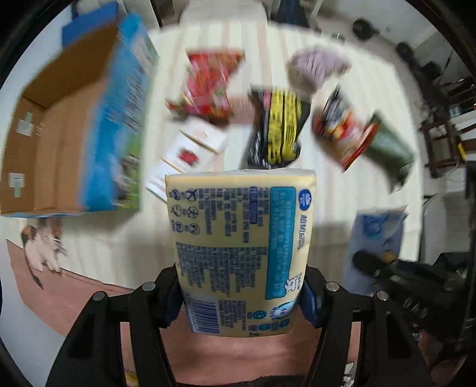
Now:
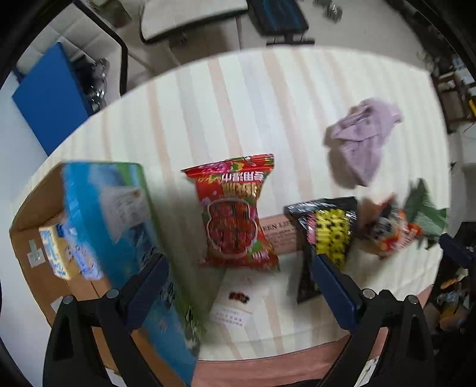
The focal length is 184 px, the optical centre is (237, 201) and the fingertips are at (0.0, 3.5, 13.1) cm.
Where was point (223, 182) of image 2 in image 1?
[209, 55]
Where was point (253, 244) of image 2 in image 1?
[216, 87]
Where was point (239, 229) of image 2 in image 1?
[210, 81]
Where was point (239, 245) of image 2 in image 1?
[205, 90]
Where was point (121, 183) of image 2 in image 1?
[146, 44]
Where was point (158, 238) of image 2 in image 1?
[146, 91]
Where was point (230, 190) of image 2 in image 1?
[212, 59]
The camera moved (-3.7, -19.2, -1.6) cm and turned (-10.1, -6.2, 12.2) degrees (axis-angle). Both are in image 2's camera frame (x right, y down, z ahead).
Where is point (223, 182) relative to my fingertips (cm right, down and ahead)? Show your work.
Match in image 1: (209, 55)
Lens distortion: too large to triangulate
Depth ≈ 17.1 cm
Right of the camera = (x - centre x) · depth / focal length = (223 - 237) · 17.1 / 184 = -1.3 cm
Down from the camera = (y - centre y) · depth / focal length = (182 - 201) · 17.1 / 184 = -1.8 cm
From the fingertips = (right, down, depth) - fingertips = (-1.3, -1.8, 17.1) - (0.0, 3.5, 13.1) = (-1.3, -5.3, 4.0) cm
Between the fingers? no
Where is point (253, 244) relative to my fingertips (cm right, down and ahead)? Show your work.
Match in image 1: (216, 87)
Lens distortion: noticeable, but triangulation still works here
With the camera's turn undone = (216, 87) rotated by (10.1, 6.2, -12.2) degrees = (204, 45)
Parallax in y = 45 - 244 = -199 px
Pixels from centre = 45 - 201 = -156 px
Depth = (focal length · move down - pixels from centre · move ahead) / parallax = (184 · (-19.2) - (-156) · (-1.6)) / (-199) = (-3532.8 - 249.6) / (-199) = -3782.4 / (-199) = 19.0 cm
Right of the camera = (x - centre x) · depth / focal length = (253 - 237) · 19.0 / 184 = 1.7 cm
Down from the camera = (y - centre y) · depth / focal length = (244 - 201) · 19.0 / 184 = 4.4 cm
From the fingertips = (right, down, depth) - fingertips = (1.7, 4.4, 19.0) - (0.0, 3.5, 13.1) = (1.7, 0.9, 5.9) cm
Between the fingers? no
